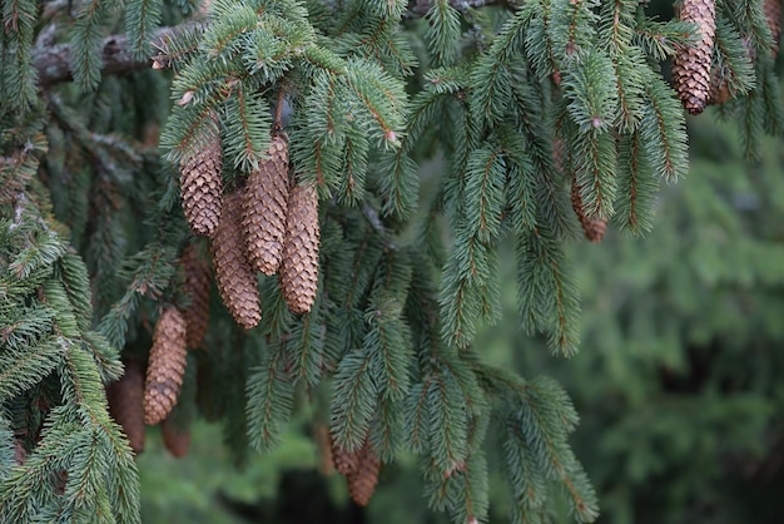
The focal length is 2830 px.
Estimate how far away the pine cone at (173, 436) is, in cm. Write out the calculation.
Endpoints: (173, 420), (173, 456)
Actual size ≈ 3.4 cm
Size in the image = 456 - 420 = 36 px
Depth = focal length × actual size / size in the image = 2830 × 3.4 / 36 = 267.3 cm
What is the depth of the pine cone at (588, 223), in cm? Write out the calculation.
Endpoints: (570, 187), (605, 233)
Actual size ≈ 4.9 cm
Size in the image = √((605 - 570)² + (233 - 187)²) = 58 px
Depth = focal length × actual size / size in the image = 2830 × 4.9 / 58 = 239.1 cm
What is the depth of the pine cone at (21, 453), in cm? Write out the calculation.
Endpoints: (19, 440), (20, 465)
Actual size ≈ 1.9 cm
Size in the image = √((20 - 19)² + (465 - 440)²) = 25 px
Depth = focal length × actual size / size in the image = 2830 × 1.9 / 25 = 215.1 cm
